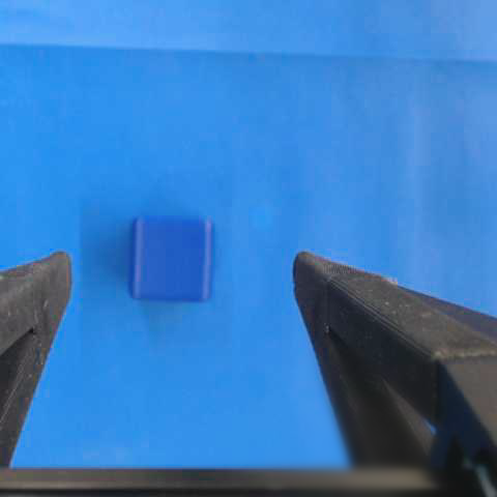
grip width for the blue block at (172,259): 38 millimeters.
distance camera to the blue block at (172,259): 316 millimeters.
